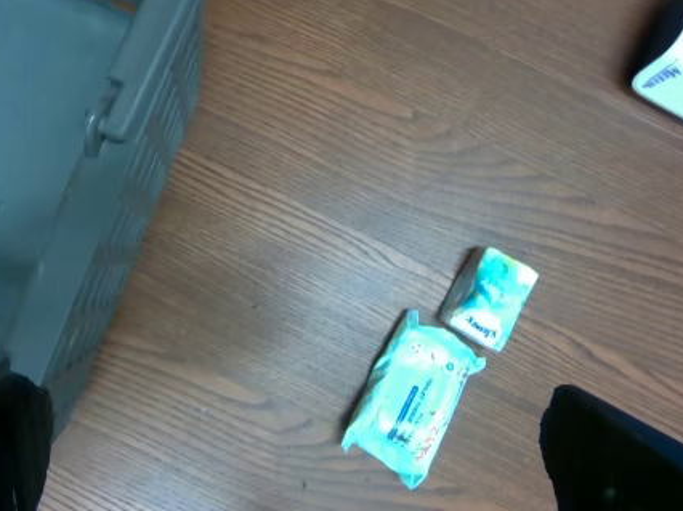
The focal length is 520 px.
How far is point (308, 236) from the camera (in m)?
0.45
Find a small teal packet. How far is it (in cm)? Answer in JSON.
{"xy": [427, 364], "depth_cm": 42.8}
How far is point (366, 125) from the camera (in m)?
0.46
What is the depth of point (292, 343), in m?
0.44
